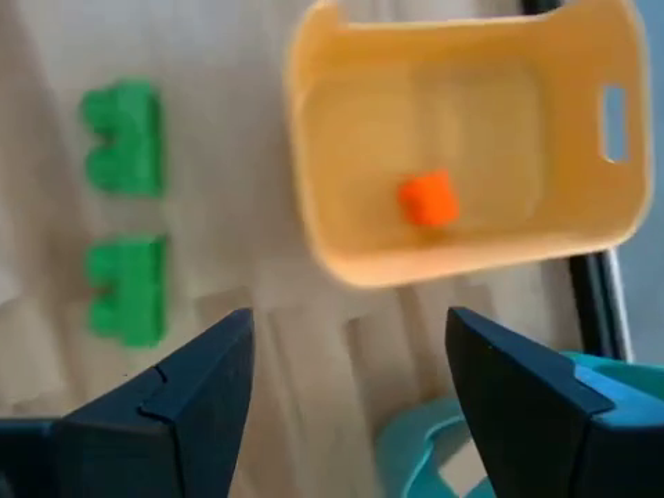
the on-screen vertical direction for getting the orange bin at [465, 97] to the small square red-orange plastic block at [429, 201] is down
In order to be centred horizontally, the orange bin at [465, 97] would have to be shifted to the left.
